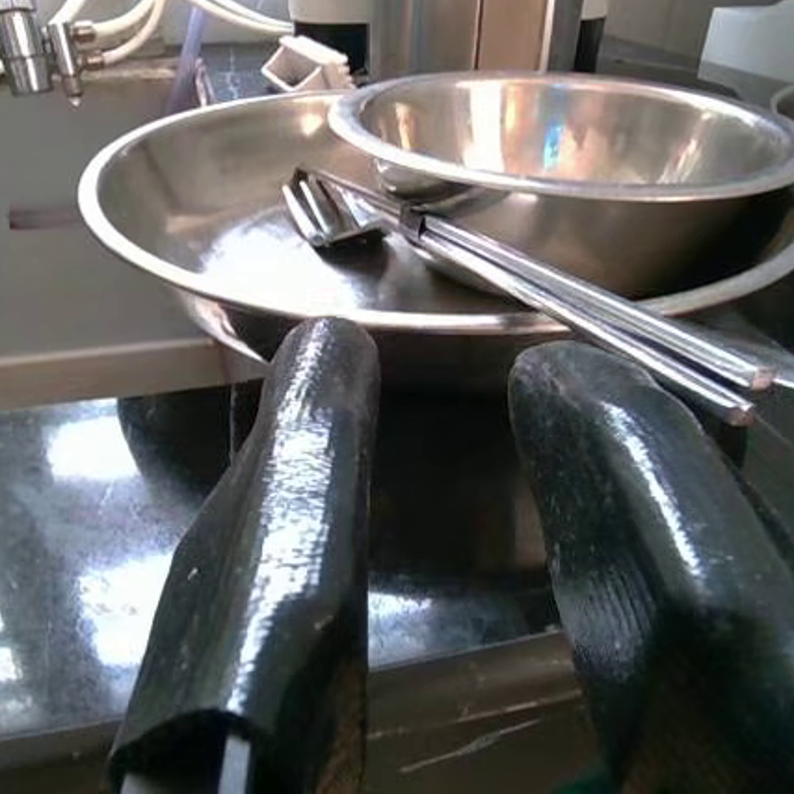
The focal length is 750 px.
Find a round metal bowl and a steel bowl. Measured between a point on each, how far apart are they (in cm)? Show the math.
Round metal bowl: at (181, 198), depth ≈ 22.7 cm
Steel bowl: at (508, 147), depth ≈ 24.4 cm
Gap in the image plane ≈ 10.6 cm
Depth gap = 24.4 - 22.7 = 1.7 cm
Distance = √(gap in the image plane² + depth gap²) = √(10.6² + 1.7²) = 10.7 cm
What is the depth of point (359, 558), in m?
0.062
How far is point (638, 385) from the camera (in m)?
0.079
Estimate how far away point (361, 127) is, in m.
0.202
